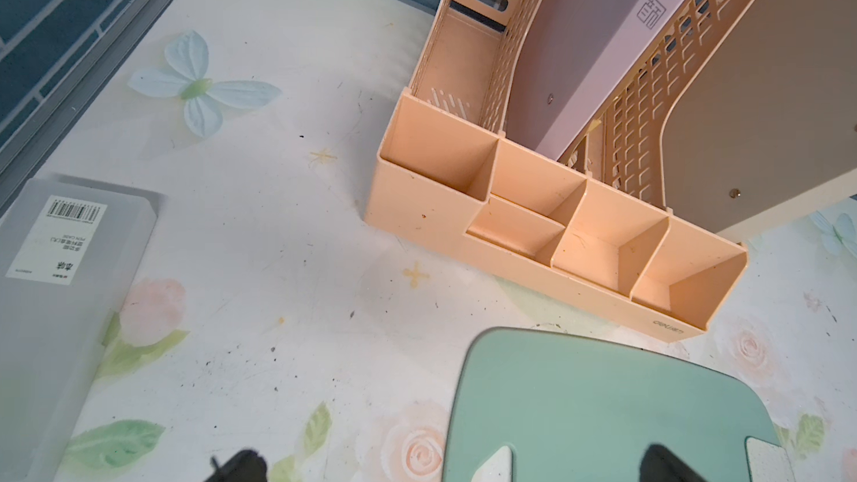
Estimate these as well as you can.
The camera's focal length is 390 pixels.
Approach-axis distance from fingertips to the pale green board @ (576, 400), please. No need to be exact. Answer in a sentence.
The forward offset of the pale green board @ (576, 400) from the gripper's fingertips along the tool axis is 0.18 meters.
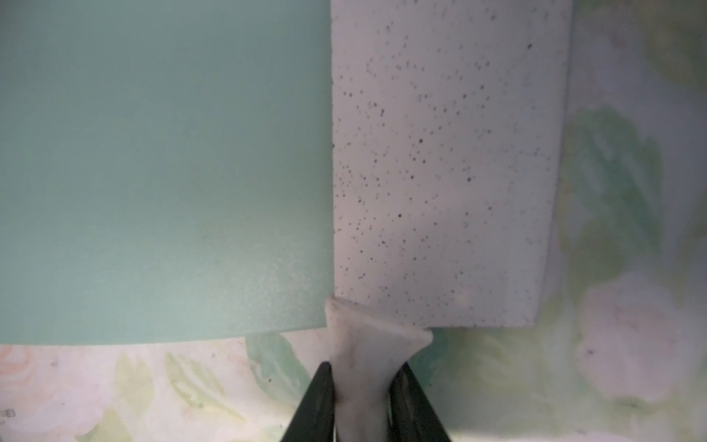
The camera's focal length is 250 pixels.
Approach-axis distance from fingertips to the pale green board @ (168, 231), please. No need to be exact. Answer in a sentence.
The forward offset of the pale green board @ (168, 231) from the gripper's fingertips along the tool axis is 0.02 meters.
